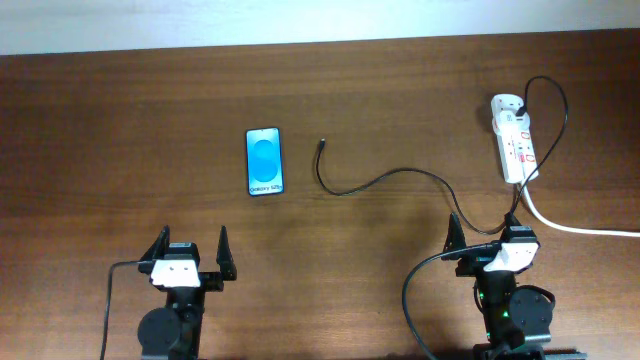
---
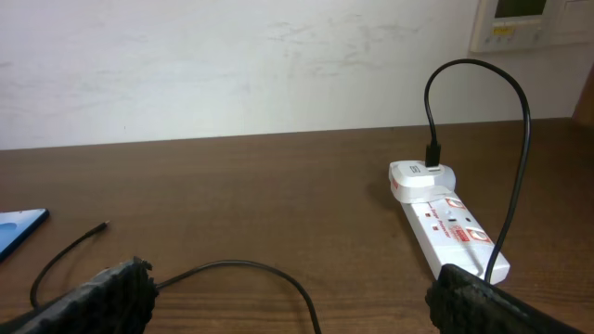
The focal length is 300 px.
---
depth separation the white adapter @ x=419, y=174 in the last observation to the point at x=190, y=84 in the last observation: 232 millimeters
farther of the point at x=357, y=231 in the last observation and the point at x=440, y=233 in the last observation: the point at x=357, y=231 in the last observation
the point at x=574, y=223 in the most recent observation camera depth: 346 millimeters
